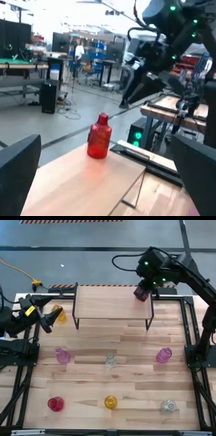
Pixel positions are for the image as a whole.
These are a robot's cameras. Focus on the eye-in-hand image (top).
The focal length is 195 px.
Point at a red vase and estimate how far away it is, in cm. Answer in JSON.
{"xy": [99, 137], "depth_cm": 52.8}
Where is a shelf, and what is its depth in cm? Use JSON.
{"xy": [84, 179], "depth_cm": 45.2}
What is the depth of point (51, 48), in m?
5.02
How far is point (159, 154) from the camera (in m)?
2.39
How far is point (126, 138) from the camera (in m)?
3.10
